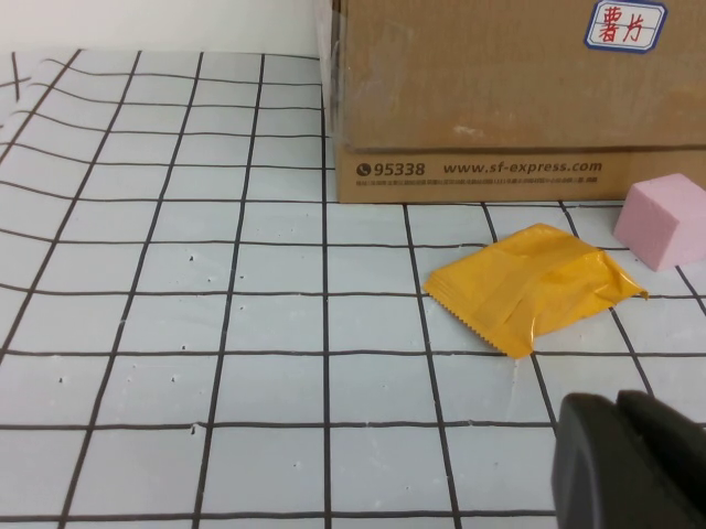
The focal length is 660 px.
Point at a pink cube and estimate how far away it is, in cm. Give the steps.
Location: (664, 219)
Edge pixels: (659, 177), (659, 270)
Size in pixels = 270 - 177 = 93 px
Real size ≈ 5.1 cm
Depth = focal length · real size / size in pixels = 660 · 5.1 / 93 = 36.2 cm
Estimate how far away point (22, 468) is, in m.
0.258
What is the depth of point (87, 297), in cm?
32.8
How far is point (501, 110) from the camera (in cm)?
35.5
